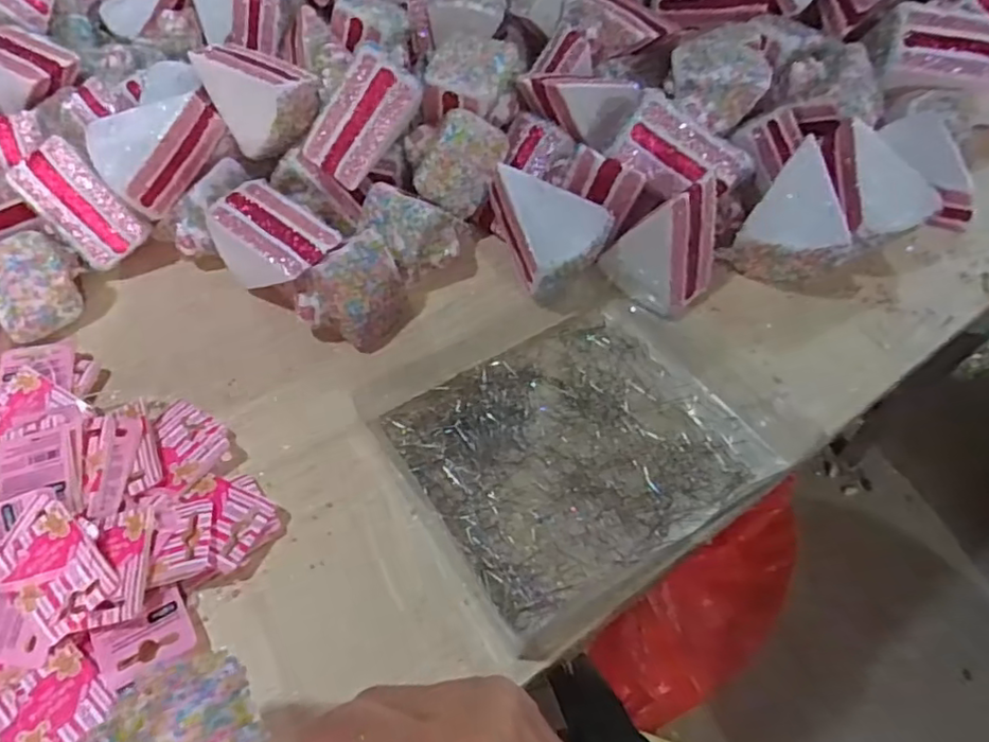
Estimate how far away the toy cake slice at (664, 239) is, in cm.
44.0
